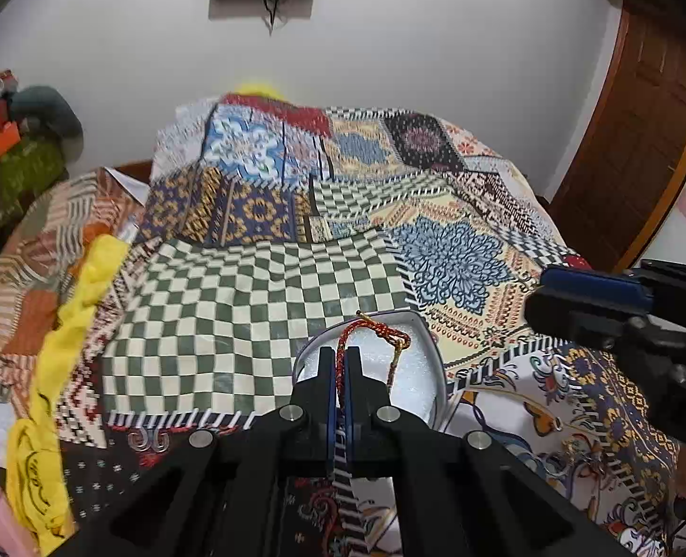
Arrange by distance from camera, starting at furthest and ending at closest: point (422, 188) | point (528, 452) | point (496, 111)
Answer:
point (496, 111) > point (422, 188) > point (528, 452)

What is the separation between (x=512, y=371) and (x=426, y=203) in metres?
0.240

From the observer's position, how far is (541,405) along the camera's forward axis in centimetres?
15.8

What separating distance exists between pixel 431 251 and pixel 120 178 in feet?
2.541

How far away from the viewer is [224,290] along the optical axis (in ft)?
0.734

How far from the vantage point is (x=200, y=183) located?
31.9cm

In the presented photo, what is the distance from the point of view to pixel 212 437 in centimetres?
6.4

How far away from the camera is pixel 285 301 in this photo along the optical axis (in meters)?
0.231

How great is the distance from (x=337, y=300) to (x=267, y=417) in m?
0.165

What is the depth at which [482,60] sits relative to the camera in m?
1.031

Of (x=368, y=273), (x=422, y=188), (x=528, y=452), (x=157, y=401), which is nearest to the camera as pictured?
(x=528, y=452)

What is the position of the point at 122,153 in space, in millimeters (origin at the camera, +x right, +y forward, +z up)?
(-1055, 1006, 605)

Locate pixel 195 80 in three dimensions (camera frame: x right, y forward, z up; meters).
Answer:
(-0.616, 0.899, 0.836)

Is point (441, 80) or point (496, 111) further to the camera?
point (496, 111)

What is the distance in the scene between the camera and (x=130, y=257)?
292 millimetres

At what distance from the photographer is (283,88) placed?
104.5cm

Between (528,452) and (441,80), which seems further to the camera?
(441,80)

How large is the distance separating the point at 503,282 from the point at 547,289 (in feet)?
0.575

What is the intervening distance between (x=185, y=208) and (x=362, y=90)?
115.0 cm

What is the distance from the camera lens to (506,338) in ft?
0.678

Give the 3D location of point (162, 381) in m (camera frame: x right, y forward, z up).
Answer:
(-0.132, 0.173, -0.075)

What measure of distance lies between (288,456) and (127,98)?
4.813 feet

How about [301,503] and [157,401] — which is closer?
[301,503]
